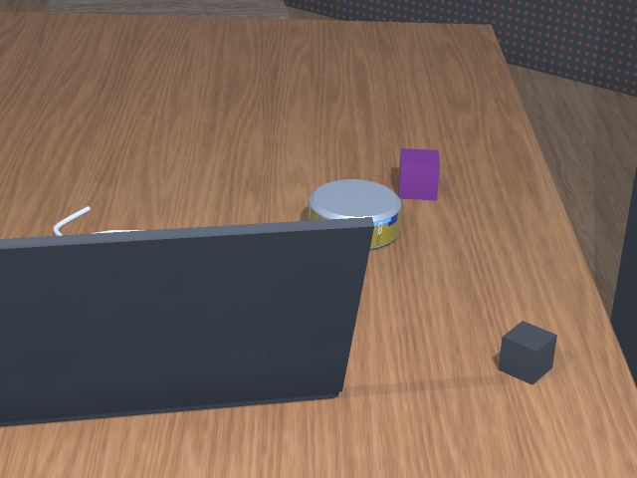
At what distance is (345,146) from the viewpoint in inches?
52.41

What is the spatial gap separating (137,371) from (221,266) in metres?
0.122

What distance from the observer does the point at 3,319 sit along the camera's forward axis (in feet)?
2.612

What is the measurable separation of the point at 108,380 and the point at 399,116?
0.639 metres

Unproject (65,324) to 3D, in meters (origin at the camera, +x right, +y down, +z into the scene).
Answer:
(-0.165, 0.055, 0.810)

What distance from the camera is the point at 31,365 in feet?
2.752

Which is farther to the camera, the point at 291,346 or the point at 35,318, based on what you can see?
the point at 291,346

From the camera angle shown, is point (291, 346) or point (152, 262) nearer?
point (152, 262)

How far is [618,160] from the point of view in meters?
2.866

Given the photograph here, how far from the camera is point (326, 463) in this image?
863mm

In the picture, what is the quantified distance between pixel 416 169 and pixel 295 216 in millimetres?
128

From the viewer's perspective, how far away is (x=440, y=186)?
1.253 metres

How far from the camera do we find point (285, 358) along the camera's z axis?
88.1 cm

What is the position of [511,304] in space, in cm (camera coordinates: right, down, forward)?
(16.3, 5.5, 105.8)

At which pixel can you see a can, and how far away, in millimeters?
(358, 205), 1133 millimeters

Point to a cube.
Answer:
(418, 174)

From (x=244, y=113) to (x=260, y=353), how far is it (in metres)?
0.579

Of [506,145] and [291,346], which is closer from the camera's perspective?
[291,346]

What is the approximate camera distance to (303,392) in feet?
3.012
